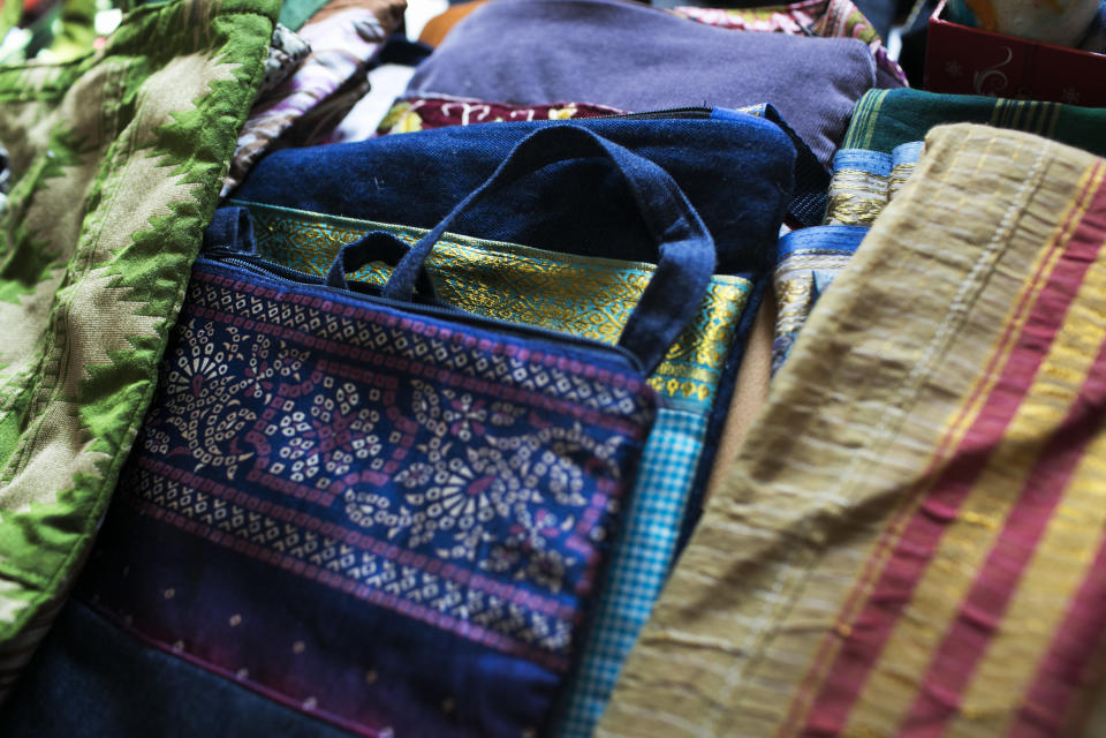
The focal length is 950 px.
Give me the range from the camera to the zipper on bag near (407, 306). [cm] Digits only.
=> 46.9
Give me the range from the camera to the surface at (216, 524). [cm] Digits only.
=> 45.4
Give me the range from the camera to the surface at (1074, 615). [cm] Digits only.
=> 36.3
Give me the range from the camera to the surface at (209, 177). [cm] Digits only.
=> 52.3
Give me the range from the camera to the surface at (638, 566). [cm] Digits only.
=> 43.4
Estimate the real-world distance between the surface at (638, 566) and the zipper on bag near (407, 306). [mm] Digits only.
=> 168
